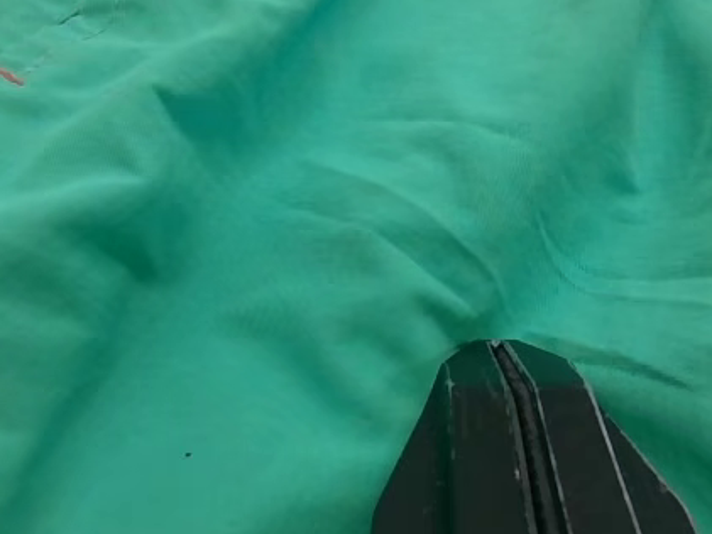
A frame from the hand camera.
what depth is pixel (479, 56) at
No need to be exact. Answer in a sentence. The camera is 12 cm from pixel (479, 56).
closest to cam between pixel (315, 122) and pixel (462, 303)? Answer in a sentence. It looks like pixel (462, 303) is nearer.
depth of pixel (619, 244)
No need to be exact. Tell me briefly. 10 cm or so.
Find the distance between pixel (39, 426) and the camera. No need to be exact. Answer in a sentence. Pixel (39, 426) sits about 9 cm away.
